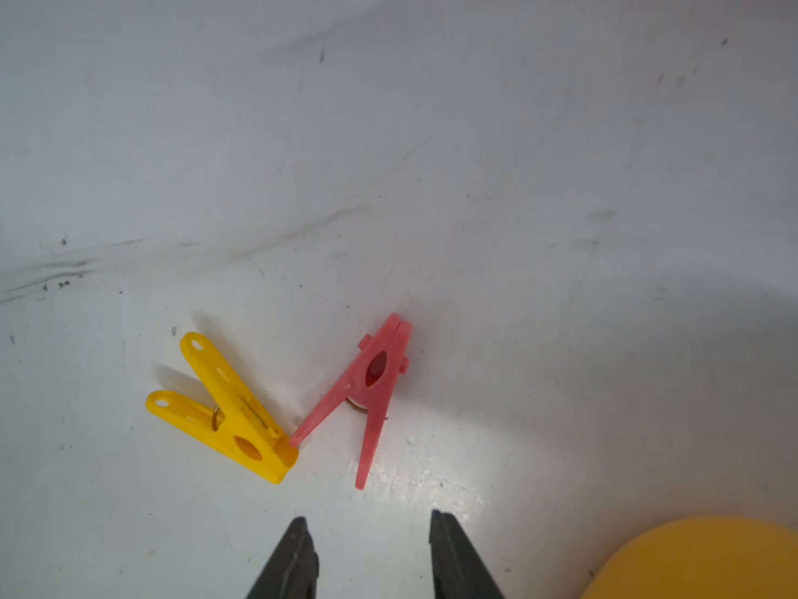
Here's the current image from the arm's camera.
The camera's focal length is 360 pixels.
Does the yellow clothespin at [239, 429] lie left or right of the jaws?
Left, no doubt.

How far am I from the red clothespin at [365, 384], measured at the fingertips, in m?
Looks like 0.037 m.

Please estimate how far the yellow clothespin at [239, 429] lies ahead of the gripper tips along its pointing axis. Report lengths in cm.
The yellow clothespin at [239, 429] is 3.3 cm ahead.

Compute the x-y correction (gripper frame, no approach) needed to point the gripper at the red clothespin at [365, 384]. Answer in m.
Shift 0.002 m to the right and 0.021 m up.

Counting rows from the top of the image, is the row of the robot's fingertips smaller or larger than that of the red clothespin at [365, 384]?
The row number is larger for the robot's fingertips.

